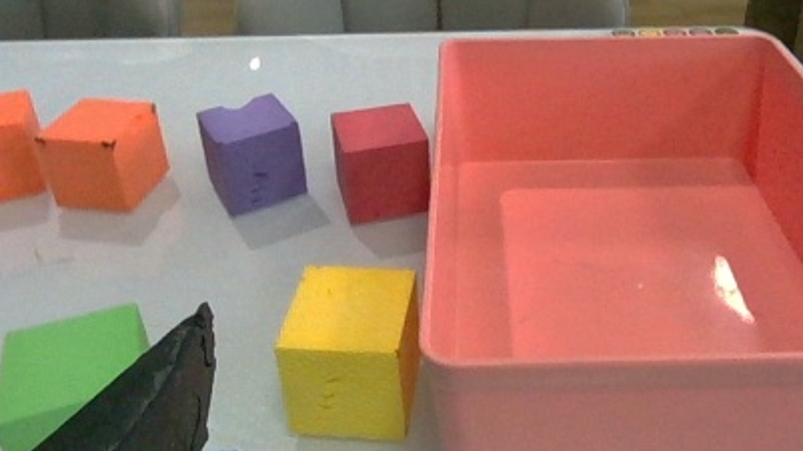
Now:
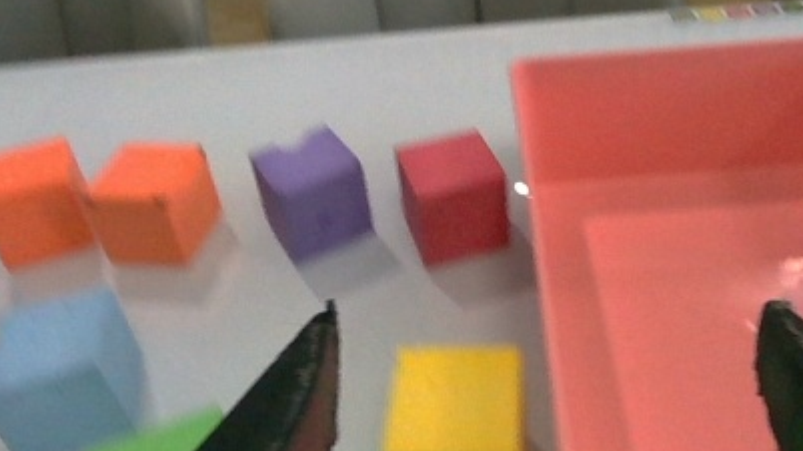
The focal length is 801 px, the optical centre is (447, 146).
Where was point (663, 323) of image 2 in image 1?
[561, 278]
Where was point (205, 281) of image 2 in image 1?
[143, 225]
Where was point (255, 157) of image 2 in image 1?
[201, 114]
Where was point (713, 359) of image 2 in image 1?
[601, 308]
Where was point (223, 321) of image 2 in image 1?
[155, 258]
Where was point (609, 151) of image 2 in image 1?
[531, 132]
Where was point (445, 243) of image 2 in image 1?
[370, 201]
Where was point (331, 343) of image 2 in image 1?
on the gripper
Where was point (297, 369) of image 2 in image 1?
on the gripper
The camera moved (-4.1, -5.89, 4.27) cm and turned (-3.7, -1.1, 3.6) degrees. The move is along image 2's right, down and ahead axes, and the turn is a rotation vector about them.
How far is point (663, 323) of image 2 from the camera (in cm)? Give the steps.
Match in image 1: (561, 278)
Lens distortion: small
Without the rotation = (561, 278) rotated by (3.7, 1.1, -3.6) degrees = (582, 218)
Disparity in y = 218 - 323 = -105 px
Pixels from centre = 218 - 146 = 72 px
Depth = (focal length · move down - pixels from centre · move ahead) / disparity = (801 · (-5.89) - 72 · 4.27) / (-105) = (-4717.89 - 307.44) / (-105) = -5025.33 / (-105) = 47.9 cm
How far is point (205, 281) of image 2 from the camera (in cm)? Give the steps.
Match in image 1: (143, 225)
Lens distortion: small
Without the rotation = (143, 225) rotated by (3.7, 1.1, -3.6) degrees = (166, 191)
Disparity in y = 191 - 281 = -90 px
Pixels from centre = 191 - 146 = 45 px
Depth = (focal length · move down - pixels from centre · move ahead) / disparity = (801 · (-5.89) - 45 · 4.27) / (-90) = (-4717.89 - 192.15) / (-90) = -4910.04 / (-90) = 54.6 cm
